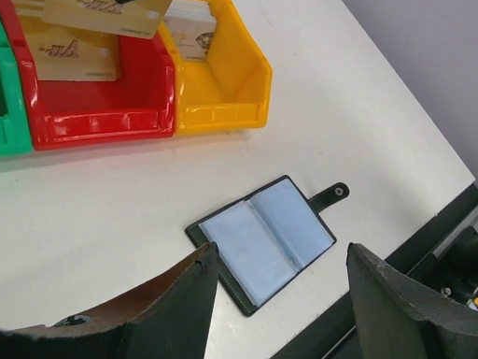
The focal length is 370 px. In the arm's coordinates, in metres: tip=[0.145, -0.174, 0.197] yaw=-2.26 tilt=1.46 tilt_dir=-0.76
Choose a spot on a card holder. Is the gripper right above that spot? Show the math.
Card holder: pixel (270, 234)
Going straight down, the gripper lands at: (161, 338)
Gap right in the image ≈ 0.093 m
Gap up in the image ≈ 0.115 m
Image right, in the arm's axes = (cos(yaw), sin(yaw)) = (cos(-2.26), sin(-2.26)) = (-0.636, -0.772)
Image up, in the arm's axes = (-sin(yaw), cos(yaw)) = (0.772, -0.636)
Move = gap right × image right + gap up × image up = 0.093 × (-0.636, -0.772) + 0.115 × (0.772, -0.636) = (0.030, -0.145) m
Target = tip + move = (0.145, -0.174) + (0.030, -0.145) = (0.175, -0.319) m
Length of the move = √(0.030² + (-0.145)²) = 0.148 m
Lined up (within 0.02 m)? 0.148 ≥ 0.02, so no
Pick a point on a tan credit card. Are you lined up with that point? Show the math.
Tan credit card: pixel (81, 3)
Going straight down, the gripper lands at: (161, 338)
Gap right in the image ≈ -0.121 m
Gap up in the image ≈ 0.199 m
Image right, in the arm's axes = (cos(yaw), sin(yaw)) = (cos(-2.26), sin(-2.26)) = (-0.636, -0.772)
Image up, in the arm's axes = (-sin(yaw), cos(yaw)) = (0.772, -0.636)
Move = gap right × image right + gap up × image up = -0.121 × (-0.636, -0.772) + 0.199 × (0.772, -0.636) = (0.231, -0.033) m
Target = tip + move = (0.145, -0.174) + (0.231, -0.033) = (0.376, -0.207) m
Length of the move = √(0.231² + (-0.033)²) = 0.233 m
Lined up (within 0.02 m)? 0.233 ≥ 0.02, so no
